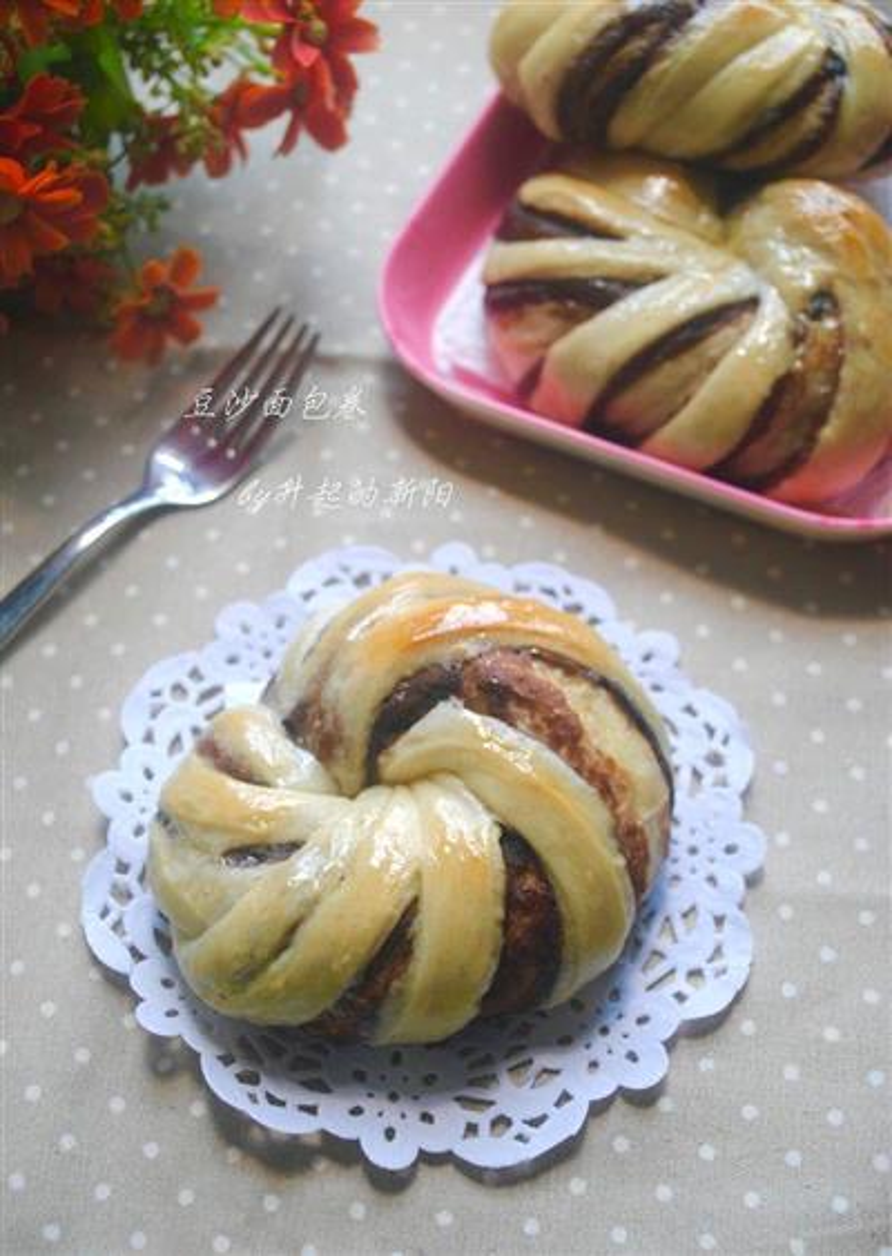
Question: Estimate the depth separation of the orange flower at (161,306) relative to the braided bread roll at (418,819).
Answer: 112 mm

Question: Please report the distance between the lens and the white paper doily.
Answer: 420 mm

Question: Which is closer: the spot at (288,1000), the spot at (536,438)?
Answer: The spot at (288,1000)

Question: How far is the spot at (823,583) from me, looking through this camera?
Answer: 503 mm

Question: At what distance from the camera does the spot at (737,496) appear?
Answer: 491 mm

